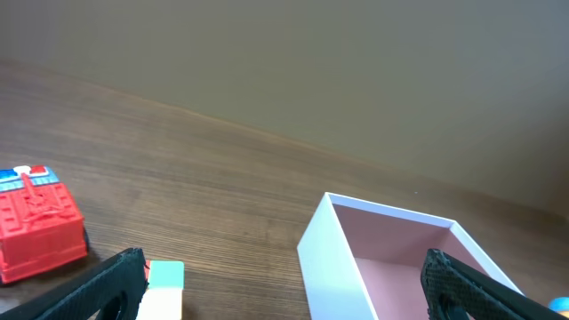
Packing a shelf left to right in the order shown in the photo, does the cube at (164, 284) go in after or before the red car at (36, 221)?
=> after
If the red car at (36, 221) gets towed away from the middle of the image, which side goes last, left or right?
=> right
